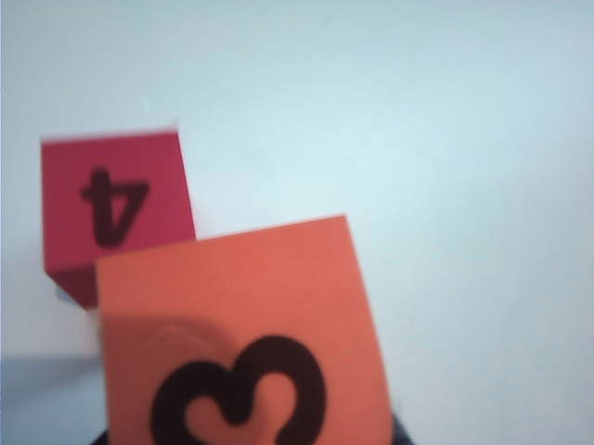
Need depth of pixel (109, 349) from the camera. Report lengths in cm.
7.6
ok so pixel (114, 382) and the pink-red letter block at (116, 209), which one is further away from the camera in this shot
pink-red letter block at (116, 209)
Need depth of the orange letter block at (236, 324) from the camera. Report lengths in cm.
7.9
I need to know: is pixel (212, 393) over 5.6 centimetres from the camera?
yes
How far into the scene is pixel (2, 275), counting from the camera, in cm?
18.2
